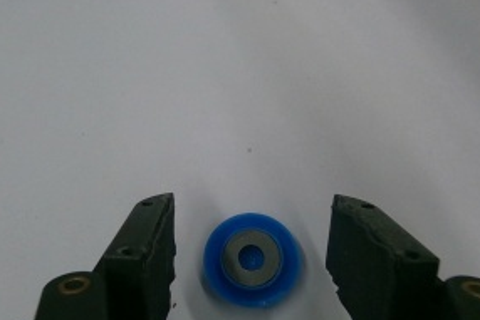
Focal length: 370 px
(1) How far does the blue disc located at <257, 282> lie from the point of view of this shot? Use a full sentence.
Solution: Relative to the camera, the blue disc located at <257, 282> sits at a depth of 11.3 centimeters.
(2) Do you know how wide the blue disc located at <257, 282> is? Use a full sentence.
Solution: To fit around the blue disc located at <257, 282>, the fingers should spread 3.0 centimeters.
